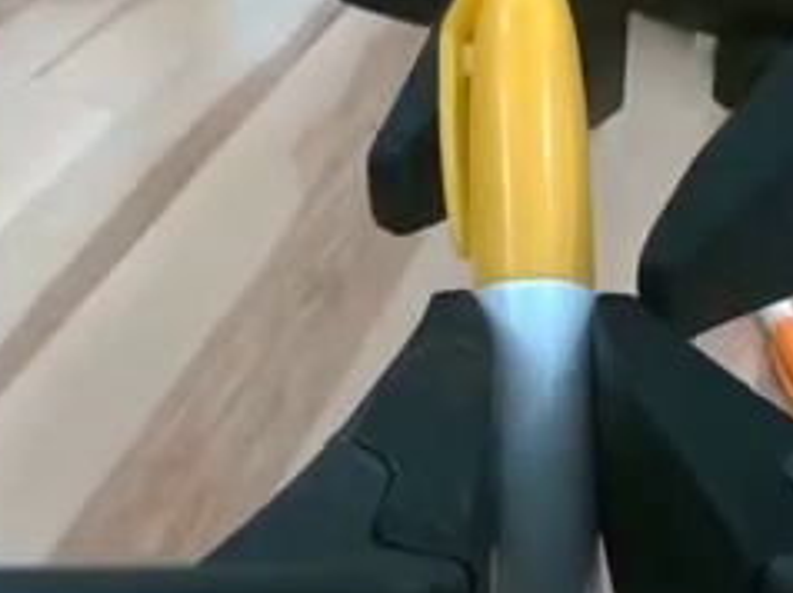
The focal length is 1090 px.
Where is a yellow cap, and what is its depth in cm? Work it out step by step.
Location: (508, 44)
Endpoints: (439, 117), (583, 112)
Apparent size = sqrt((583 - 439)^2 + (117 - 112)^2) = 144 px
Physical size: about 1.5 cm
Distance = focal length * physical size / apparent size = 1090 * 1.5 / 144 = 11.4 cm
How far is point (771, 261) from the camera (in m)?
0.12
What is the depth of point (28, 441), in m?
0.32
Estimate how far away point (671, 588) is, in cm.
7.4
